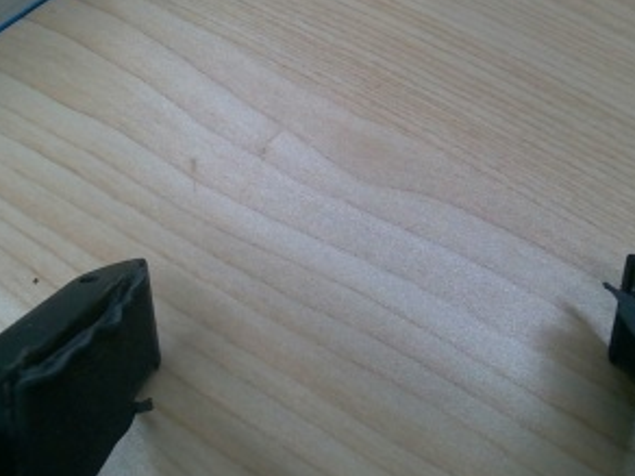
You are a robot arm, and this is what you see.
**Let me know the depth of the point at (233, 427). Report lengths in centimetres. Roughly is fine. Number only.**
9

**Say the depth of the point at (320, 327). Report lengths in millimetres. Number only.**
100

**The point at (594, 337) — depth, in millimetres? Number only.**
96

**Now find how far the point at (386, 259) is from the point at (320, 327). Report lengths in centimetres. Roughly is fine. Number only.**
2

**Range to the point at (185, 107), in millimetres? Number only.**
128

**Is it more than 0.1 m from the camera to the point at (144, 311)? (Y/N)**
N

